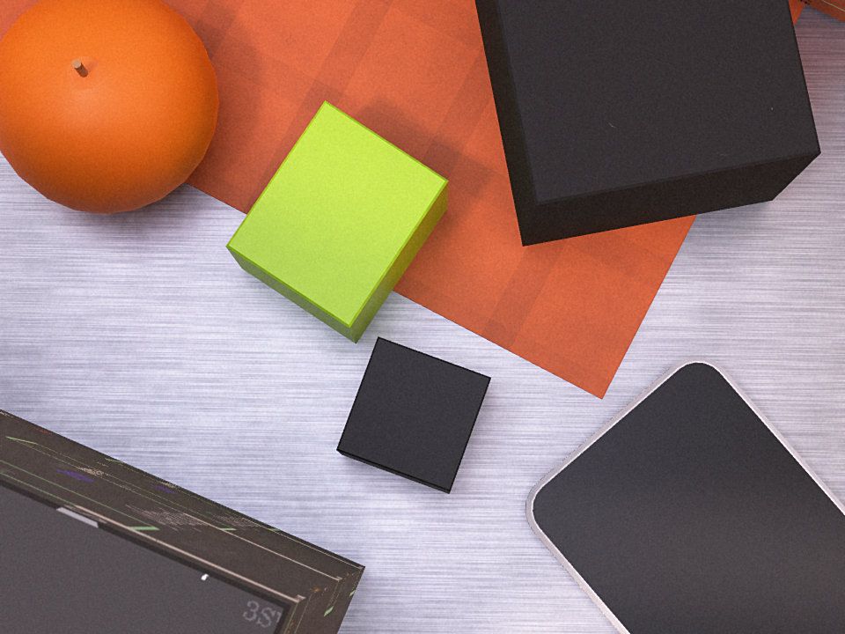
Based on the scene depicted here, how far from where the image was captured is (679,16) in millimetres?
492

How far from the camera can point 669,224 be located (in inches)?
21.98

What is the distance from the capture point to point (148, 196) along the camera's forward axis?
1.719 feet

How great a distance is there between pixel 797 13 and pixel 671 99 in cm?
10.0

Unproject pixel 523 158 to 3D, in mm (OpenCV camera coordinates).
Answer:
(28, -44, 498)

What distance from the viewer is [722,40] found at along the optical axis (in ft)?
1.61

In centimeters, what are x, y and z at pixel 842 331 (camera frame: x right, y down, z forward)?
(13.2, 0.5, 55.5)

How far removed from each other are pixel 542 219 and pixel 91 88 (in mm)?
134

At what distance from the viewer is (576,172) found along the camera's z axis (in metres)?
0.49

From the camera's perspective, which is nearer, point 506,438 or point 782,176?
point 782,176

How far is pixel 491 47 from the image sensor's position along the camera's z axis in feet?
1.75

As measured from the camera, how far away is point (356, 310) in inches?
20.09

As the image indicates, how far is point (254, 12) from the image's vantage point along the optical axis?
567 millimetres

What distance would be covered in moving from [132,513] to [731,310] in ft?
0.94

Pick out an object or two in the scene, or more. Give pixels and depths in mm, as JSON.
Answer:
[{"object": "block", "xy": [340, 222], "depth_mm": 513}]

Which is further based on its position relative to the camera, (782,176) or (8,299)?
(8,299)

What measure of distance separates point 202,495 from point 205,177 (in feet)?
0.33
